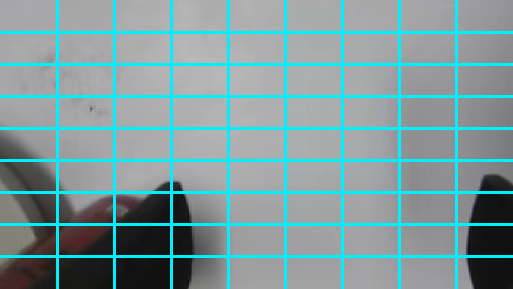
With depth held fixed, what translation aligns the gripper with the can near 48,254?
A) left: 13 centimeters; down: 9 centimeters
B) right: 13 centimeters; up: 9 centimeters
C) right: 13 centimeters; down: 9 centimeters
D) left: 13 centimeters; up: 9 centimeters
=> A
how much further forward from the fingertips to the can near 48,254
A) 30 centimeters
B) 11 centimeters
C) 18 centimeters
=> B
